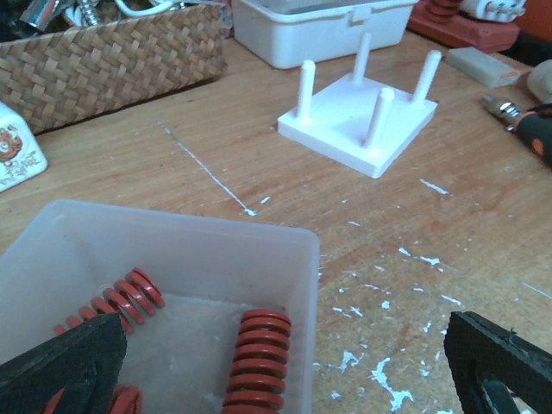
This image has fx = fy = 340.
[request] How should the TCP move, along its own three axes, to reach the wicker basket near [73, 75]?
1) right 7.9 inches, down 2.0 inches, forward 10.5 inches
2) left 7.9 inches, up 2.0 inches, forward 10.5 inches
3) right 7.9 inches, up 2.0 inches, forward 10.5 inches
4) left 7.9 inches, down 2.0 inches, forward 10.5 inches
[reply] 2) left 7.9 inches, up 2.0 inches, forward 10.5 inches
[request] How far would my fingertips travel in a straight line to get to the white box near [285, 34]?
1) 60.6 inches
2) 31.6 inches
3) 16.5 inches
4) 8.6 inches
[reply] 3) 16.5 inches
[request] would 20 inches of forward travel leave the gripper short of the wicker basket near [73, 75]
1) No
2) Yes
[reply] 1) No
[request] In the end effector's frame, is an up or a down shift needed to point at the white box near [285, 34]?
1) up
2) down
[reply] 1) up
